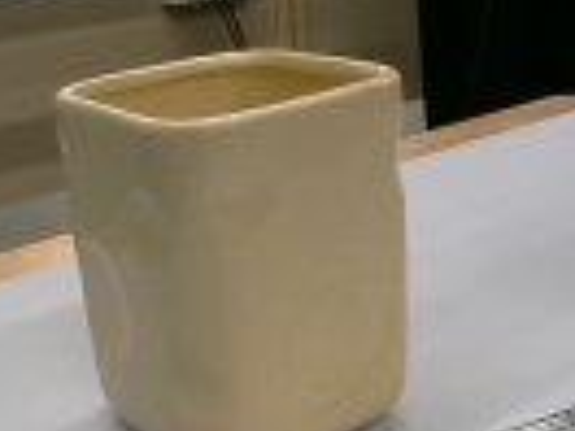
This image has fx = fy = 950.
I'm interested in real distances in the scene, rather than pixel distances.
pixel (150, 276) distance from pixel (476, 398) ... 12.4 centimeters
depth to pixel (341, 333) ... 27.2 centimeters
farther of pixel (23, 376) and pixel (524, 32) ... pixel (524, 32)
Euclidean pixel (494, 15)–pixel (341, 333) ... 139.0 centimeters
